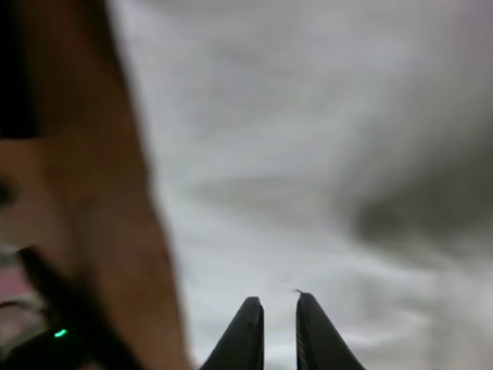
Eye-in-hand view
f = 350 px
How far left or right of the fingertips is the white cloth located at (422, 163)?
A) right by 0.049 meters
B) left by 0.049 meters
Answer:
A)
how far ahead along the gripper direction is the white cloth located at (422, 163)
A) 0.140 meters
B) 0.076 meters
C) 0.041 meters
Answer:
C)
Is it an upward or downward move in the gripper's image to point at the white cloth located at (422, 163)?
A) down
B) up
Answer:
B)
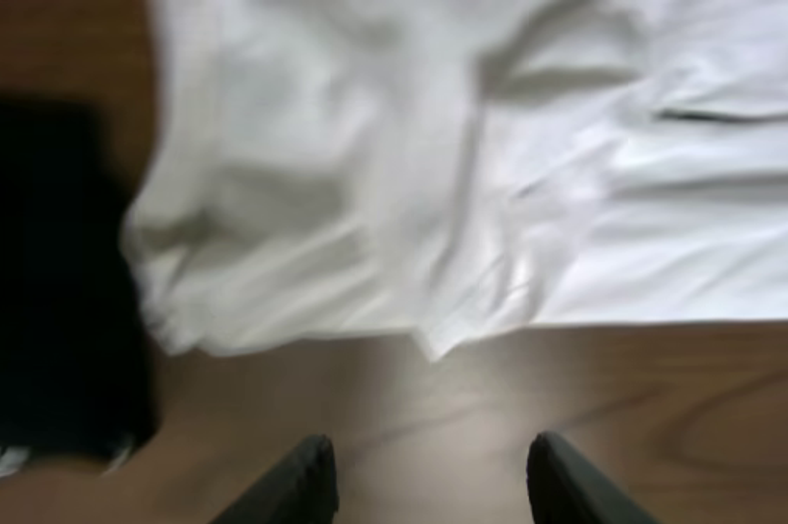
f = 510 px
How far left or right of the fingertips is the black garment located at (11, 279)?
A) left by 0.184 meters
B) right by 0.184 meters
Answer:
A)
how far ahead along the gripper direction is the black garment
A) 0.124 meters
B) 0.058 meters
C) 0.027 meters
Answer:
A)
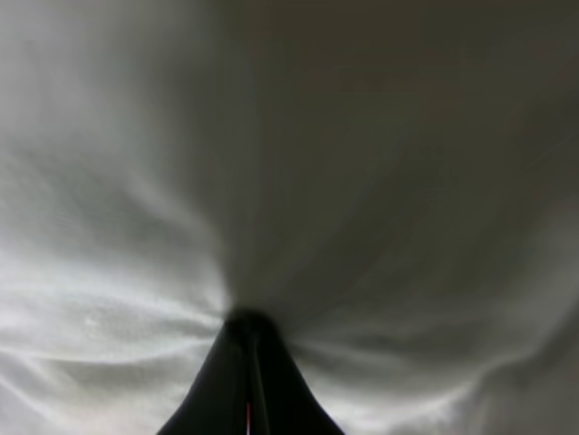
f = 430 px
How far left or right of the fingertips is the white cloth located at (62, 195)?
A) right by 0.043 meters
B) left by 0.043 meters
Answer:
B)
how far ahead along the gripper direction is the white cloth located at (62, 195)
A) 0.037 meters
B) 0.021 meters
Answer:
B)
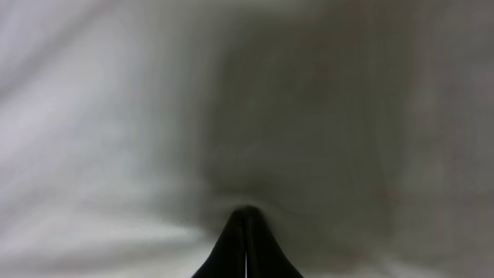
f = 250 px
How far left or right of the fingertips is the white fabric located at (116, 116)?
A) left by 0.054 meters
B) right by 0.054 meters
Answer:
A)
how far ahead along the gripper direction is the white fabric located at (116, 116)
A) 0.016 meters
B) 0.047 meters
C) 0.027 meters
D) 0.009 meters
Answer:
C)
